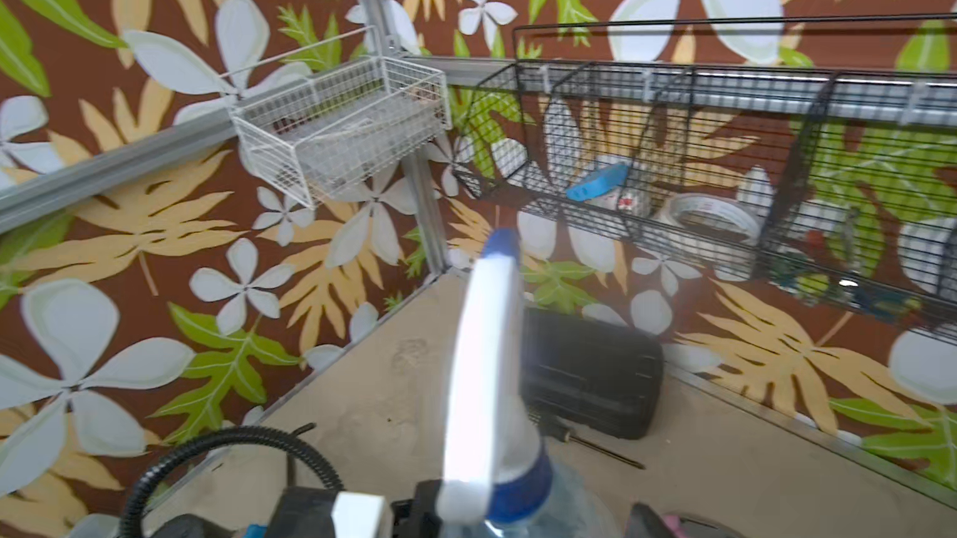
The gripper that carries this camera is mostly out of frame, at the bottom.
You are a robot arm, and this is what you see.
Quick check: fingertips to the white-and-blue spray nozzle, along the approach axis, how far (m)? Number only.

0.025

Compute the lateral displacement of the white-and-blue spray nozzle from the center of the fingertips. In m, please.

0.004 right

